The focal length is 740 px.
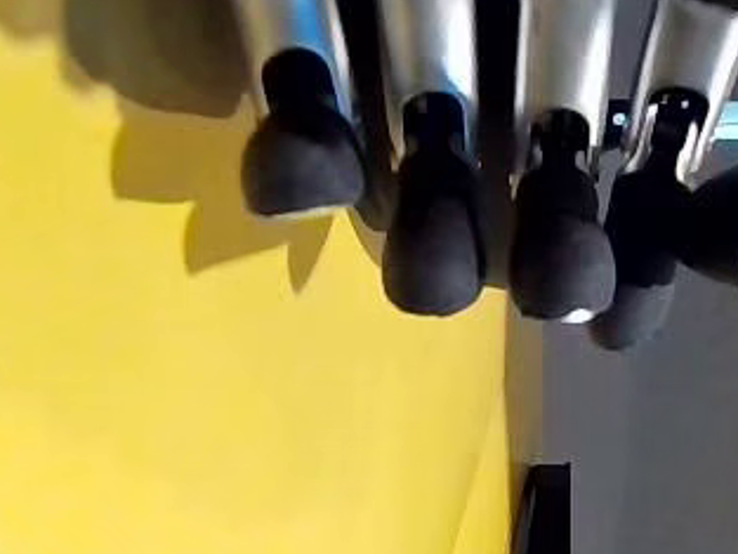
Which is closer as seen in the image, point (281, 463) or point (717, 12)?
point (717, 12)

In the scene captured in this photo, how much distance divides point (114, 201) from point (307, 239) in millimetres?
54

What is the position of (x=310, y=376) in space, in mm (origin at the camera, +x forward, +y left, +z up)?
(146, 11, -20)

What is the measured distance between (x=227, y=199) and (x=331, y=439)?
0.07 m

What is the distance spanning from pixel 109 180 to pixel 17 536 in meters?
0.04

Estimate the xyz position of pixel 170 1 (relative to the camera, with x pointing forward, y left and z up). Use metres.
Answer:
(0.097, 0.023, 0.032)

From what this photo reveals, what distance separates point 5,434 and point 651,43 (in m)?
0.10

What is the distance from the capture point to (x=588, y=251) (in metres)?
0.10

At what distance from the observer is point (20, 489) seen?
0.253 feet

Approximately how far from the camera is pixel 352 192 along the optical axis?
4.16 inches

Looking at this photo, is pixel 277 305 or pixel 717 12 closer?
pixel 717 12

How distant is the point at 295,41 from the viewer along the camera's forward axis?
0.332ft

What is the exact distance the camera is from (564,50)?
0.10 m

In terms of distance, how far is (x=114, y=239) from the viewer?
8.8 cm

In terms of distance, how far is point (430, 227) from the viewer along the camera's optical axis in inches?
4.15

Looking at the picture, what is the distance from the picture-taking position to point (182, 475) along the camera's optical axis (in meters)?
0.10

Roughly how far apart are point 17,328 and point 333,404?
0.288ft

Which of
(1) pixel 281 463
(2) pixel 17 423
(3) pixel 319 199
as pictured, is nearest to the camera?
(2) pixel 17 423

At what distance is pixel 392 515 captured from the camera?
0.679 ft

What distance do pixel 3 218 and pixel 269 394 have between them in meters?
0.06

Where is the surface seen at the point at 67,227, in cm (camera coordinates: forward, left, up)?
(8.1, 3.0, 0.4)

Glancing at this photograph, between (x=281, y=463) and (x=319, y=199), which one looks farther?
(x=281, y=463)

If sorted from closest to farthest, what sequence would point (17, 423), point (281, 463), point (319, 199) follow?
point (17, 423) < point (319, 199) < point (281, 463)
